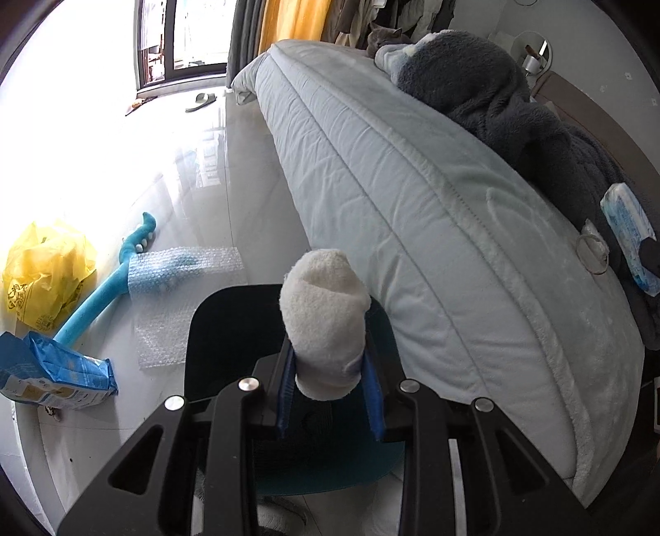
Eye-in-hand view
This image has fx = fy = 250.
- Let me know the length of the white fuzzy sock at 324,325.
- Approximately 7.2 centimetres
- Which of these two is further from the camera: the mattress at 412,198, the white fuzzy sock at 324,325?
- The mattress
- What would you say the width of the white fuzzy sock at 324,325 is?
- Approximately 3.4 centimetres
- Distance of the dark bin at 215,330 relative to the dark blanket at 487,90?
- Approximately 45.5 centimetres
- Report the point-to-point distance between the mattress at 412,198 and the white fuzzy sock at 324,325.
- Approximately 16.9 centimetres
